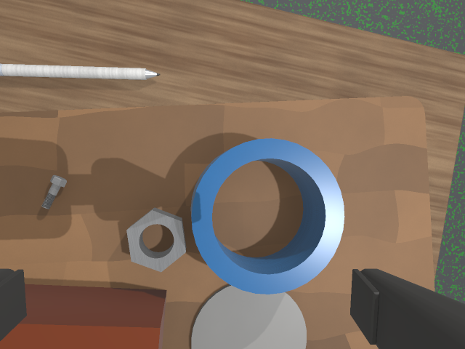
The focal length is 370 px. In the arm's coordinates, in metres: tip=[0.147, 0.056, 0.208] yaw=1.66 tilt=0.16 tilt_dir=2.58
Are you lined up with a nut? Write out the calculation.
Nut: pixel (150, 256)
Going straight down, the gripper lands at: (188, 223)
Offset right in the picture: about -0.026 m
Offset up in the picture: about -0.021 m
Picture right, in the arm's axes = (cos(yaw), sin(yaw)) = (cos(1.66), sin(1.66)) = (-0.089, 0.996)
Picture up, in the arm's axes = (-sin(yaw), cos(yaw)) = (-0.996, -0.089)
Move = offset right * picture right + offset up * picture up = -0.026 * (-0.089, 0.996) + (-0.021) * (-0.996, -0.089) = (0.023, -0.024) m
Goal = tip + move = (0.147, 0.056) + (0.023, -0.024) = (0.170, 0.032) m
Length of the move = sqrt(0.023^2 + (-0.024)^2) = 0.033 m
Lined up (within 0.02 m)? 0.033 >= 0.02, so no
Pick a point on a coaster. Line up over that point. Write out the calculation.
Coaster: pixel (248, 321)
Going straight down, the gripper lands at: (188, 223)
Offset right in the picture: about 0.046 m
Offset up in the picture: about -0.076 m
Picture right, in the arm's axes = (cos(yaw), sin(yaw)) = (cos(1.66), sin(1.66)) = (-0.089, 0.996)
Picture up, in the arm's axes = (-sin(yaw), cos(yaw)) = (-0.996, -0.089)
Move = offset right * picture right + offset up * picture up = 0.046 * (-0.089, 0.996) + (-0.076) * (-0.996, -0.089) = (0.072, 0.053) m
Goal = tip + move = (0.147, 0.056) + (0.072, 0.053) = (0.219, 0.109) m
Length of the move = sqrt(0.072^2 + 0.053^2) = 0.089 m
Lined up before moving (within 0.02 m)? 0.089 >= 0.02, so no
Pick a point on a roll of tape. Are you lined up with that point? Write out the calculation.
Roll of tape: pixel (310, 233)
Going straight down, the gripper lands at: (188, 223)
Offset right in the picture: about 0.088 m
Offset up in the picture: about -0.005 m
Picture right, in the arm's axes = (cos(yaw), sin(yaw)) = (cos(1.66), sin(1.66)) = (-0.089, 0.996)
Picture up, in the arm's axes = (-sin(yaw), cos(yaw)) = (-0.996, -0.089)
Move = offset right * picture right + offset up * picture up = 0.088 * (-0.089, 0.996) + (-0.005) * (-0.996, -0.089) = (-0.003, 0.088) m
Goal = tip + move = (0.147, 0.056) + (-0.003, 0.088) = (0.144, 0.144) m
Length of the move = sqrt((-0.003)^2 + 0.088^2) = 0.088 m
Lined up (within 0.02 m)? 0.088 >= 0.02, so no
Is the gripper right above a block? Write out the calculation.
Block: pixel (89, 318)
Going straight down, the gripper lands at: (188, 223)
Offset right in the picture: about -0.057 m
Offset up in the picture: about -0.047 m
Picture right, in the arm's axes = (cos(yaw), sin(yaw)) = (cos(1.66), sin(1.66)) = (-0.089, 0.996)
Picture up, in the arm's axes = (-sin(yaw), cos(yaw)) = (-0.996, -0.089)
Move = offset right * picture right + offset up * picture up = -0.057 * (-0.089, 0.996) + (-0.047) * (-0.996, -0.089) = (0.052, -0.053) m
Goal = tip + move = (0.147, 0.056) + (0.052, -0.053) = (0.199, 0.003) m
Length of the move = sqrt(0.052^2 + (-0.053)^2) = 0.074 m
Lined up (within 0.02 m)? 0.074 >= 0.02, so no
